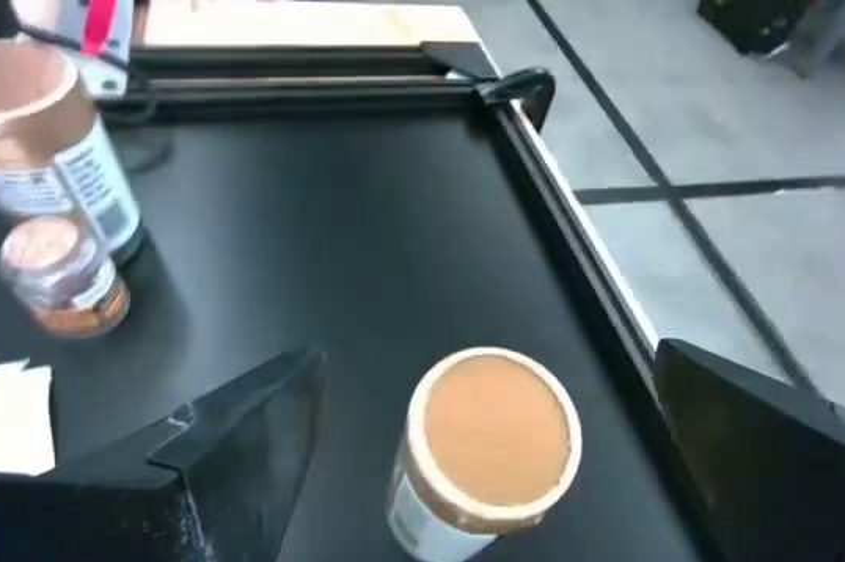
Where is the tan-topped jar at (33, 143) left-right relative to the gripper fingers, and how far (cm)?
left: 19.6cm
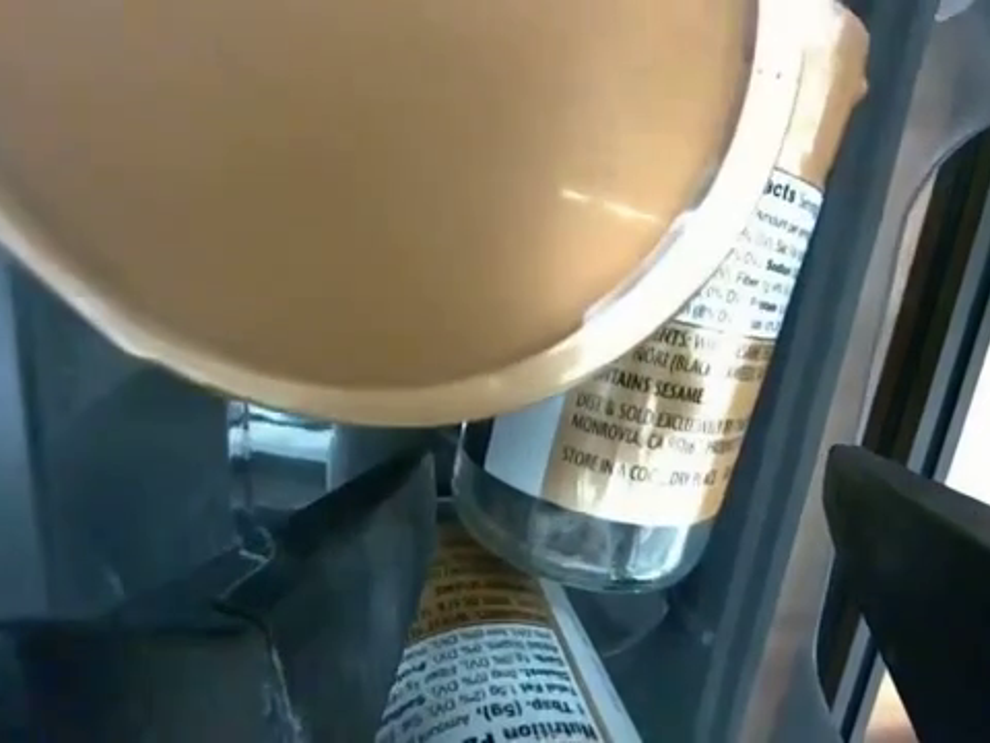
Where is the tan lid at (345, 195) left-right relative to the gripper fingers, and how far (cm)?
left: 3.4cm
